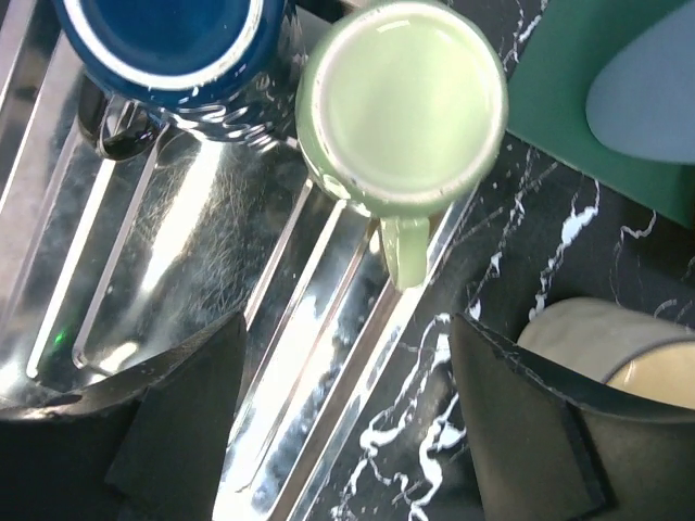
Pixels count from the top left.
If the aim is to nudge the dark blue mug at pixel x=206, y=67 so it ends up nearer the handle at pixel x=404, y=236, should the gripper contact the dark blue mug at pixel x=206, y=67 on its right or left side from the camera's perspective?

left

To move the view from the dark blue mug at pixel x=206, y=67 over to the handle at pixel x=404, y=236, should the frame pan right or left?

right

